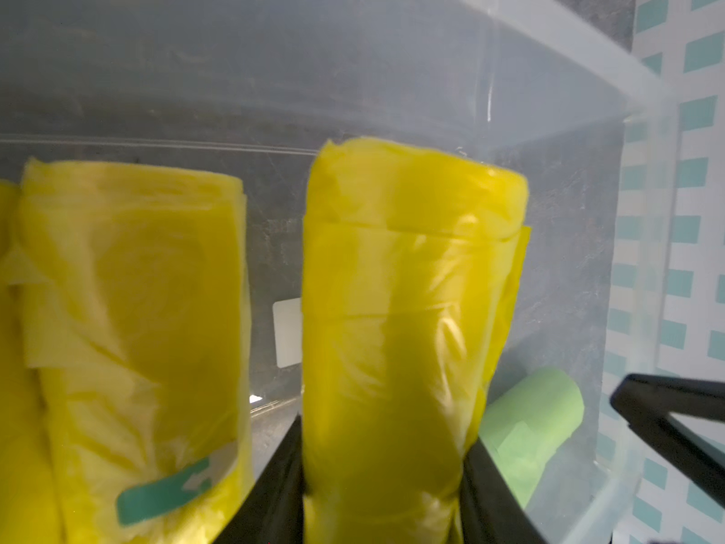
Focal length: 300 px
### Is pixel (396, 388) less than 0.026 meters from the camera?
no

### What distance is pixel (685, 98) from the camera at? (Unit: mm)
328 millimeters

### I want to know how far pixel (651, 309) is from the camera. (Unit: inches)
14.8 inches

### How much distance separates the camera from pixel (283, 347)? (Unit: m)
0.149 meters

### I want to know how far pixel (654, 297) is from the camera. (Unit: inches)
14.6 inches

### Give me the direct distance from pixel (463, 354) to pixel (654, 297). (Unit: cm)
46.7 centimeters

